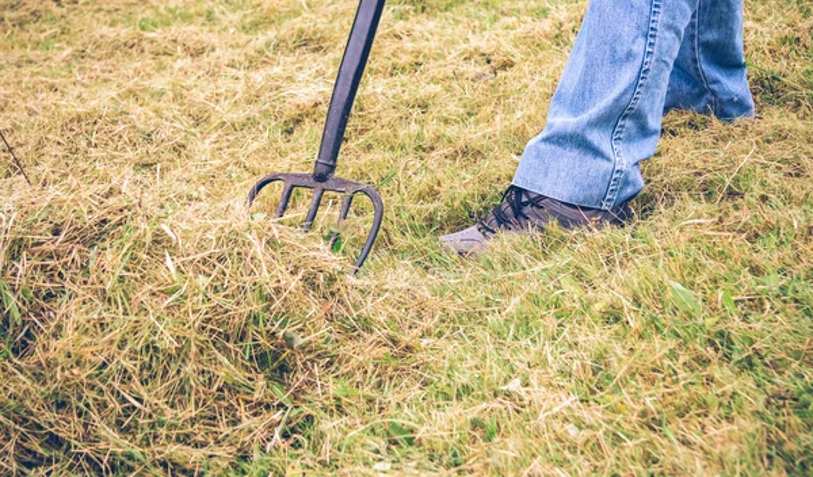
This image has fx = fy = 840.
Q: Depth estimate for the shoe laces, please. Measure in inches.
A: Roughly 48.9 inches.
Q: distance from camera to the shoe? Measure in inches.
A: Close to 48.2 inches.
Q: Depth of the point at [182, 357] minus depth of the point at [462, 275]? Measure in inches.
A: Looks like -8.0 inches.
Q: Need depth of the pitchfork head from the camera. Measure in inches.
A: The camera is 49.0 inches from the pitchfork head.
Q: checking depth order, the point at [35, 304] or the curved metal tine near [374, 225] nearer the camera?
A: The point at [35, 304] sits closer.
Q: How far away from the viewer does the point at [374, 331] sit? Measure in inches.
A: Maybe 41.7 inches.
